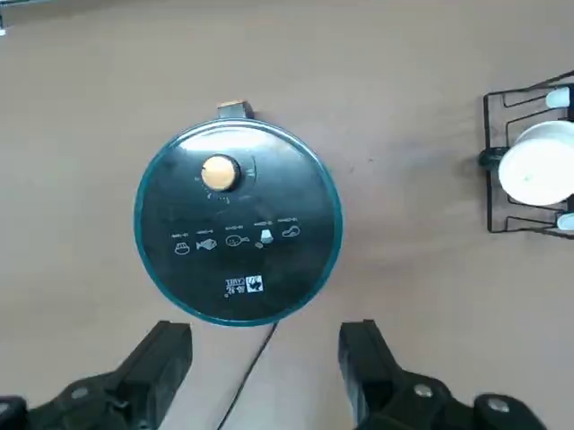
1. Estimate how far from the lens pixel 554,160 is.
41.8 cm.
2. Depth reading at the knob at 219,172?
31.9 cm.
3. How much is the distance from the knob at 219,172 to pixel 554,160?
40.0 cm.
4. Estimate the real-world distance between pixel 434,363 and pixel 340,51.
56.5 cm.
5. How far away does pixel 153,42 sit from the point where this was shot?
57.9 cm.
